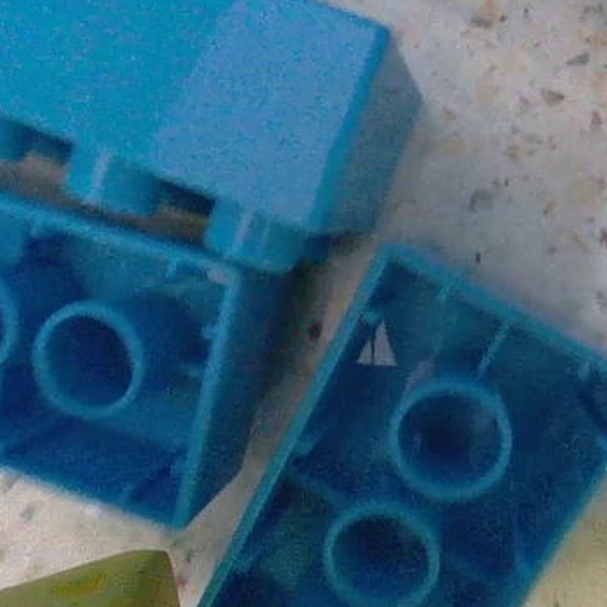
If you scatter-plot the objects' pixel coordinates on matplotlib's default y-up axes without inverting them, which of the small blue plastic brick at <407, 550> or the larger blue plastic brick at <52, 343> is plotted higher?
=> the small blue plastic brick
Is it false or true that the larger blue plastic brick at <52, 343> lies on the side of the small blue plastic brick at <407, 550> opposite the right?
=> true
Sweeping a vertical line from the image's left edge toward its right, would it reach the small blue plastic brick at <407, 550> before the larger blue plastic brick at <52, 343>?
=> no
